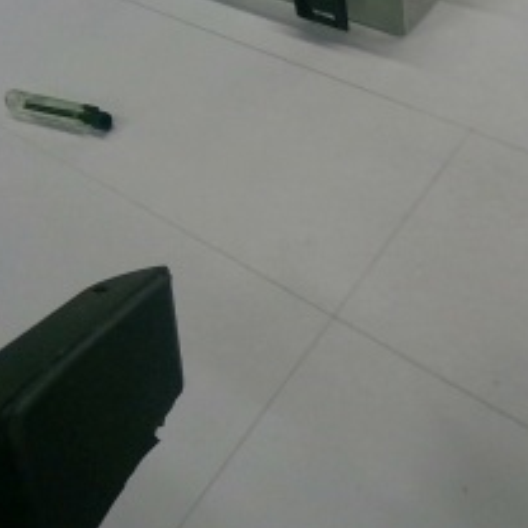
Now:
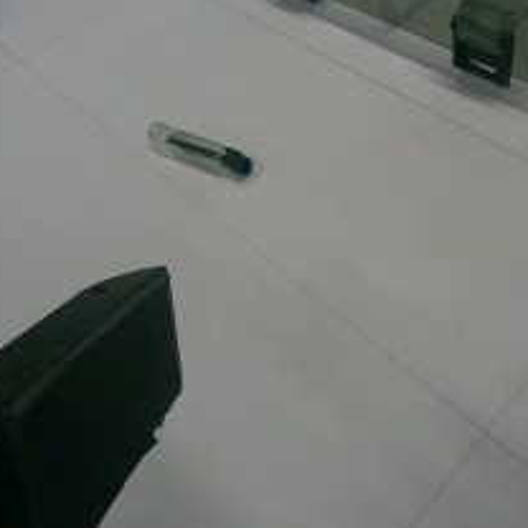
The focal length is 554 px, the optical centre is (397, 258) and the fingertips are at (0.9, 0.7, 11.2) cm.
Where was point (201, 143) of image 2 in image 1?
[59, 105]
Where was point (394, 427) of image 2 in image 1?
[253, 324]
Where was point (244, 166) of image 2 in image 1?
[104, 121]
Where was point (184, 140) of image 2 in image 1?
[41, 104]
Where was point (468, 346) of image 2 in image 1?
[316, 249]
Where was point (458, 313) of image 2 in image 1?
[306, 223]
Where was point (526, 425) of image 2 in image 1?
[370, 305]
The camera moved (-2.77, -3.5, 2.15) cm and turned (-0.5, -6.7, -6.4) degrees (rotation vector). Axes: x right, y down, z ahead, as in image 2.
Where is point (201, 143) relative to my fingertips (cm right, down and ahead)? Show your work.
Same point in image 1: (59, 105)
Lens distortion: small
With the camera's turn undone = (59, 105) rotated by (0.5, 6.7, 6.4) degrees = (159, 78)
Disparity in y = 78 − 143 = -65 px
Pixels from centre = 78 − 258 = -180 px
Depth = (focal length × move down − pixels from centre × move ahead) / disparity = (554 × (-3.5) − (-180) × 2.15) / (-65) = (-1939 − (-387)) / (-65) = -1552 / (-65) = 23.9 cm
Right of the camera = (x − centre x) × depth / focal length = (201 − 397) × 23.9 / 554 = -8.5 cm
Down from the camera = (y − centre y) × depth / focal length = (143 − 258) × 23.9 / 554 = -5.0 cm
From the fingertips = (right, down, depth) − fingertips = (-8.5, -5.0, 23.9) − (0.9, 0.7, 11.2) = (-9.4, -5.7, 12.7) cm
Is that point where the fingertips would close? no
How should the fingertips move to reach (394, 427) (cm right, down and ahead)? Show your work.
Same point in image 1: (253, 324)
Lens distortion: small
With the camera's turn undone = (253, 324) rotated by (0.5, 6.7, 6.4) degrees = (314, 305)
Disparity in y = 305 − 427 = -122 px
Pixels from centre = 305 − 258 = 47 px
Depth = (focal length × move down − pixels from centre × move ahead) / disparity = (554 × (-3.5) − 47 × 2.15) / (-122) = (-1939 − 101.05) / (-122) = -2040.05 / (-122) = 16.7 cm
Right of the camera = (x − centre x) × depth / focal length = (394 − 397) × 16.7 / 554 = -0.1 cm
Down from the camera = (y − centre y) × depth / focal length = (427 − 258) × 16.7 / 554 = 5.1 cm
From the fingertips = (right, down, depth) − fingertips = (-0.1, 5.1, 16.7) − (0.9, 0.7, 11.2) = (-1.0, 4.4, 5.5) cm
Is that point where the fingertips would close? no
